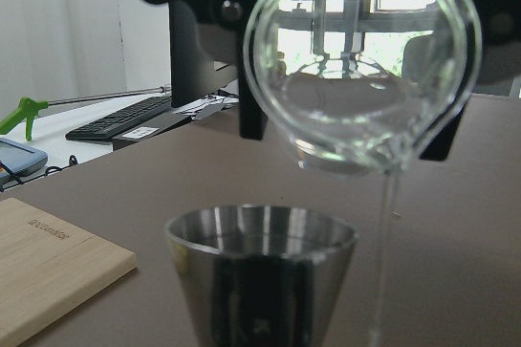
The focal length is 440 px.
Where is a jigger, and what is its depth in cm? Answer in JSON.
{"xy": [260, 269], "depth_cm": 8.9}
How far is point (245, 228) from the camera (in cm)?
13.3
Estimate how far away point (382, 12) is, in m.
0.093
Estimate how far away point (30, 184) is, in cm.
67.0
